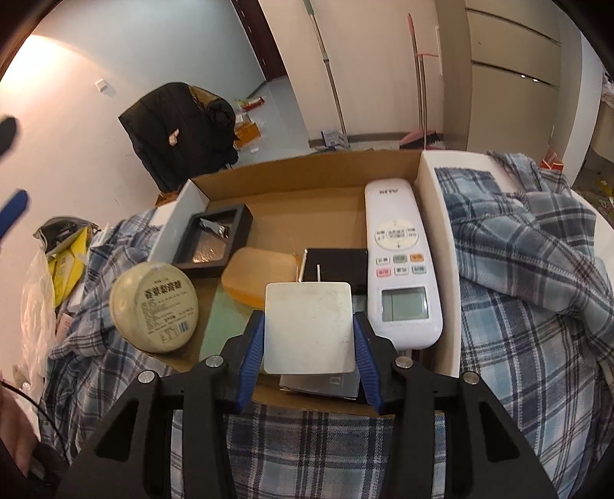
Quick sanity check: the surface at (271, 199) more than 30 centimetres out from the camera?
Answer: no
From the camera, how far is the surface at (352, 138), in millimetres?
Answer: 1445 millimetres
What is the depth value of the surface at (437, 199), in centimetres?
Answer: 13.5 centimetres
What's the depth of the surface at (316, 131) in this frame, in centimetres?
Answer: 148.0 centimetres
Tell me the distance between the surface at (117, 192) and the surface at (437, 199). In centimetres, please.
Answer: 191.0 centimetres
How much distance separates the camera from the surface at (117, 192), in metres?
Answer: 1.274 metres
